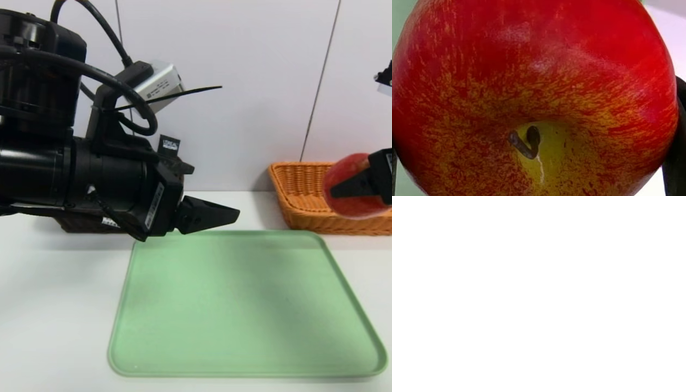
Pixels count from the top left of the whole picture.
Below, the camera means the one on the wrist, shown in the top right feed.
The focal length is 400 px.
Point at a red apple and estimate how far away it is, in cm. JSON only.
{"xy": [532, 85], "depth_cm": 7.8}
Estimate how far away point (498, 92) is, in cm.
7.9
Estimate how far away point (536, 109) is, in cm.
8.2
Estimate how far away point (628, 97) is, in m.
0.081
